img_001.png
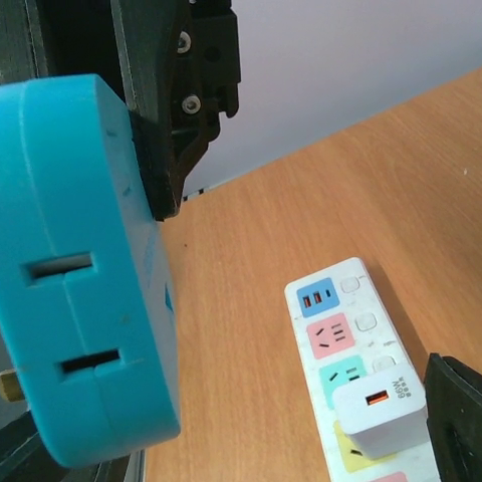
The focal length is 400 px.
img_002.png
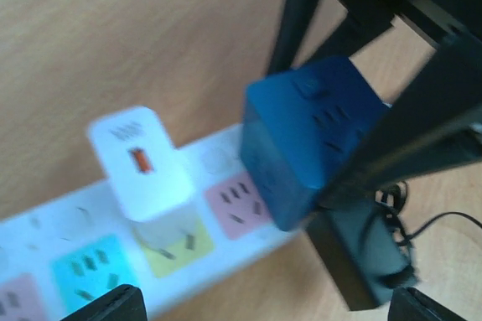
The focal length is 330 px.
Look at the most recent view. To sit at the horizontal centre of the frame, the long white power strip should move right.
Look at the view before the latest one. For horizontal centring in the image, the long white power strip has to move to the left.
